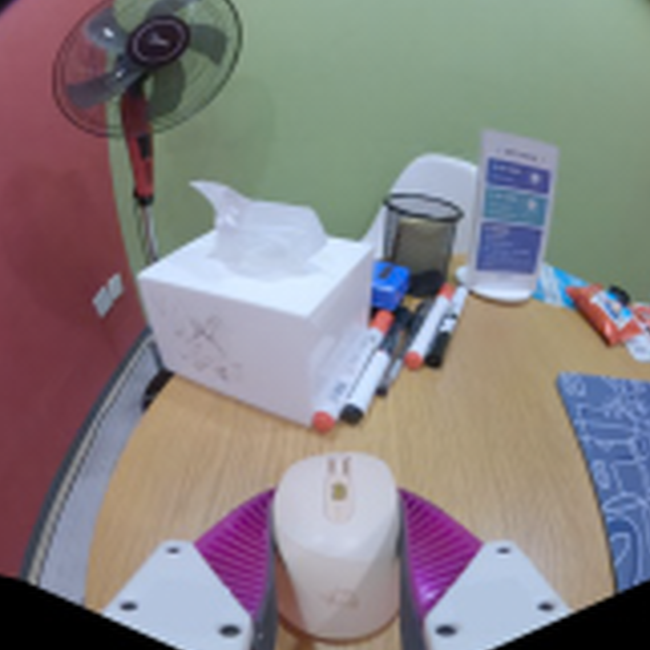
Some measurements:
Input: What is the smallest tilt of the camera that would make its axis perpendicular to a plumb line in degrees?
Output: about 35°
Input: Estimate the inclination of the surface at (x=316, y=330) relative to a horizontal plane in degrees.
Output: about 89°
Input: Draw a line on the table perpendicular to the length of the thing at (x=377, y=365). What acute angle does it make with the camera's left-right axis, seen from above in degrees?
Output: about 26°
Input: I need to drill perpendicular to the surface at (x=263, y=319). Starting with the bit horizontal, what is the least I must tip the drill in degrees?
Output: about 2°
